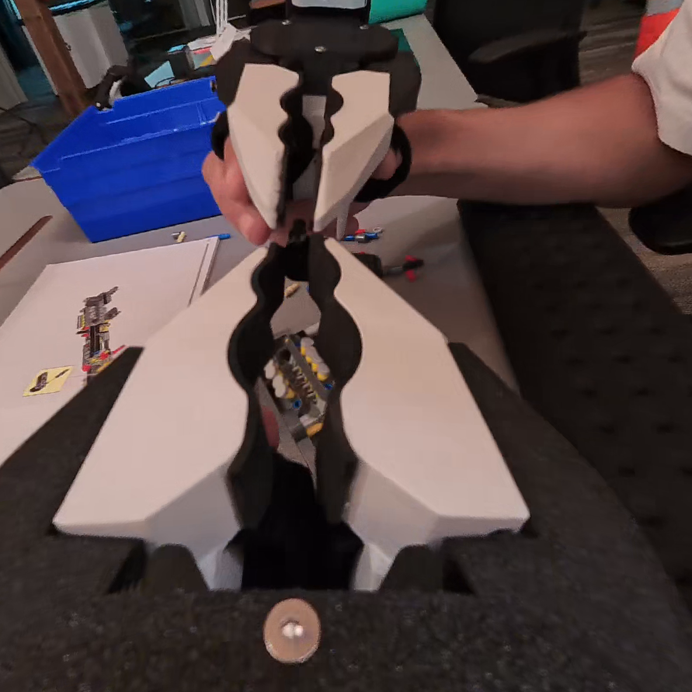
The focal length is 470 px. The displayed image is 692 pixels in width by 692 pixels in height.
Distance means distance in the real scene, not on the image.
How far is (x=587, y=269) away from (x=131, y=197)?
0.427 metres

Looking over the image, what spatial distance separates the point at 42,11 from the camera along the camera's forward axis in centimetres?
335.1

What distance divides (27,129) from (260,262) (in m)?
5.074

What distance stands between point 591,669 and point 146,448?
0.062 m

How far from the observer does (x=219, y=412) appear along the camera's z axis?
0.263 ft

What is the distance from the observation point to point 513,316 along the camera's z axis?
0.305 meters

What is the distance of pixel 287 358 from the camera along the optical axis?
0.974 ft

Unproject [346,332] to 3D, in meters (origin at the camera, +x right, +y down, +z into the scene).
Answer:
(-0.001, -0.003, 0.102)

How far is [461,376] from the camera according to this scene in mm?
92

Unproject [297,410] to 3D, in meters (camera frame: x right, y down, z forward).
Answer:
(-0.028, 0.034, 0.258)

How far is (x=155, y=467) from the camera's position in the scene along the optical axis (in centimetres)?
7.1

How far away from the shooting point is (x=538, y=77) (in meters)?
0.965

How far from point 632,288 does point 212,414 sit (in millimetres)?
301

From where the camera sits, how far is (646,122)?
0.346 meters

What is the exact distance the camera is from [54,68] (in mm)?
3619

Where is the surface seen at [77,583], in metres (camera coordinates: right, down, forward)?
(-0.033, 0.029, 0.057)
